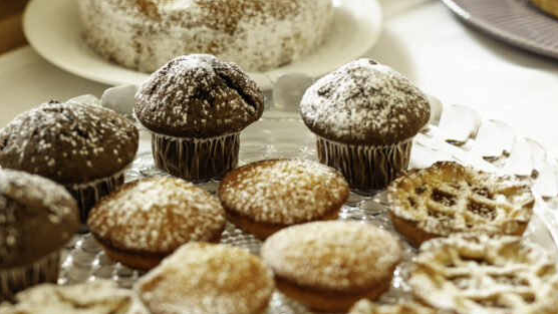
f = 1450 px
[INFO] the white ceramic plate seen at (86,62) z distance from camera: 100 centimetres
